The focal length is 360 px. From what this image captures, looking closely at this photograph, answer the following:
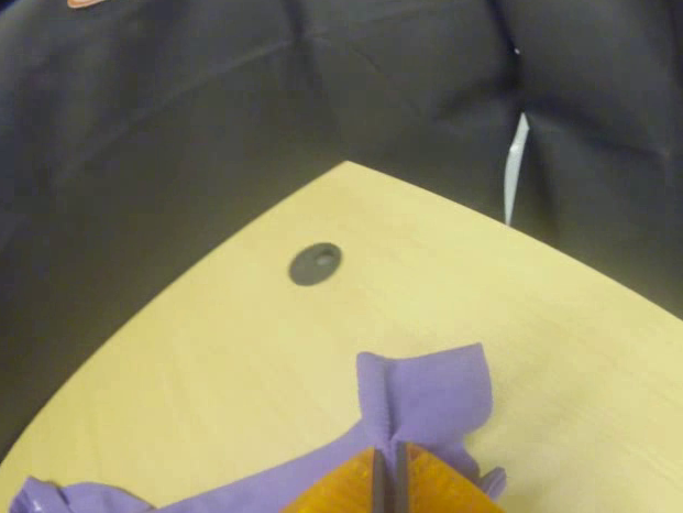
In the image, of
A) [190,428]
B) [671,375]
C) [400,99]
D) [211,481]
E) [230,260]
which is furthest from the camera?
[400,99]

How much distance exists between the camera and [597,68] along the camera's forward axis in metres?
0.269

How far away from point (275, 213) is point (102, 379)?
28.3 cm

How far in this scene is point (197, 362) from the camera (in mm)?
260

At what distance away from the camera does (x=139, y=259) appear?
418 millimetres

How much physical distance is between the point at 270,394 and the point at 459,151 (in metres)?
0.448

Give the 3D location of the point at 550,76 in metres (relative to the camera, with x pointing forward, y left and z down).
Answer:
(0.328, -0.241, -0.265)

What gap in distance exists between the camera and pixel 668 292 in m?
0.338

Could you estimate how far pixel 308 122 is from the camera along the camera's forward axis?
448 millimetres

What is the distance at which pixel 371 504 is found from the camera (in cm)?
8.0

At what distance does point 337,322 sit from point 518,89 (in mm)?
423

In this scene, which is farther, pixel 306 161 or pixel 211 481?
pixel 306 161

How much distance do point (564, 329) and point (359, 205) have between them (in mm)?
225

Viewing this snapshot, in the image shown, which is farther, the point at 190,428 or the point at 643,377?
the point at 190,428

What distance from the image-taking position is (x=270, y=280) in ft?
0.984

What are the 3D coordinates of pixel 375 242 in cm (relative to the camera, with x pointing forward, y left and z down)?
(28.8, -2.8, -1.3)

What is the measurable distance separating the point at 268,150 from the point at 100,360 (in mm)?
358

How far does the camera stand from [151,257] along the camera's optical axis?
427 mm

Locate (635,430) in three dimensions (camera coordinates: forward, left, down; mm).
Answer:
(116, -154, 100)

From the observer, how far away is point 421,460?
0.108 m

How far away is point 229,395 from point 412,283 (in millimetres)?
159

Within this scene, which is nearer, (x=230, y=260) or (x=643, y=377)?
(x=643, y=377)

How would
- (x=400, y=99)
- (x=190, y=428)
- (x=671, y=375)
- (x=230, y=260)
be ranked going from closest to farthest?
(x=671, y=375)
(x=190, y=428)
(x=230, y=260)
(x=400, y=99)
